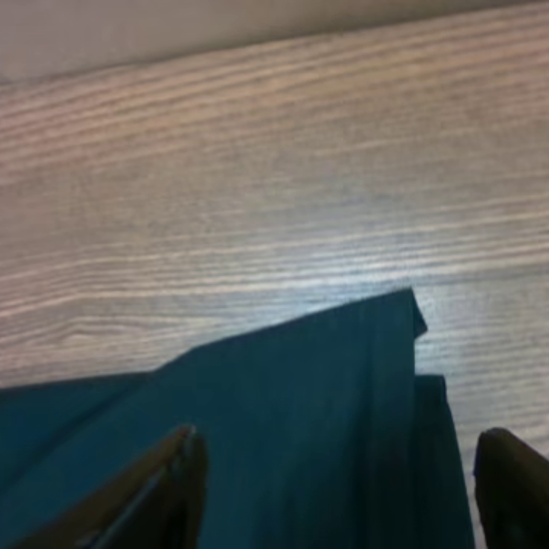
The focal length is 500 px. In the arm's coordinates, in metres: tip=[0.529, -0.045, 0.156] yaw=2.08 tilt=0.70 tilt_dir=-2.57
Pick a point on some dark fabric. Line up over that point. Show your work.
Dark fabric: at (334, 475)
Where the gripper would land: (355, 426)
Error right in the picture ≈ -0.010 m
Error up in the picture ≈ -0.022 m
Picture right, in the arm's axes = (cos(yaw), sin(yaw)) = (cos(2.08), sin(2.08)) = (-0.487, 0.873)
Picture up, in the arm's axes = (-sin(yaw), cos(yaw)) = (-0.873, -0.487)
Move = error right × picture right + error up × picture up = -0.010 × (-0.487, 0.873) + (-0.022) × (-0.873, -0.487) = (0.024, 0.002) m
Goal = tip + move = (0.529, -0.045) + (0.024, 0.002) = (0.553, -0.043) m
Distance to move = √(0.024² + 0.002²) = 0.024 m
Lined up already (within 0.02 m)? 0.024 ≥ 0.02, so no
